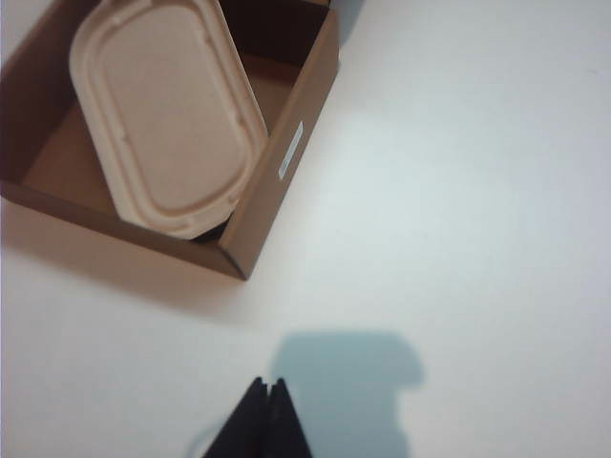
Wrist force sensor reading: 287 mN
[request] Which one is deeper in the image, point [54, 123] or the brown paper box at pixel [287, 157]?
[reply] Point [54, 123].
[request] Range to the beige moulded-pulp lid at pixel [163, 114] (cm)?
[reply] 31.1 centimetres.
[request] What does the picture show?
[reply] It shows a beige, lid-like piece resting in an open brown box on a white surface, with a dark gripper tip at the bottom.
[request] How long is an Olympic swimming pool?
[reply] An Olympic swimming pool is 50 metres long.
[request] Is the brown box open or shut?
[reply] Open at the top
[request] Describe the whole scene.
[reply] A brown open-topped box sits at the upper left of a plain white surface, with a beige rounded rectangular piece leaning inside it. A dark pointed gripper tip shows at the bottom edge, and a bluish shadow falls on the surface beside it. The right side of the surface is empty.
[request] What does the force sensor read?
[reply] The wrist force sensor reads 287 mN.
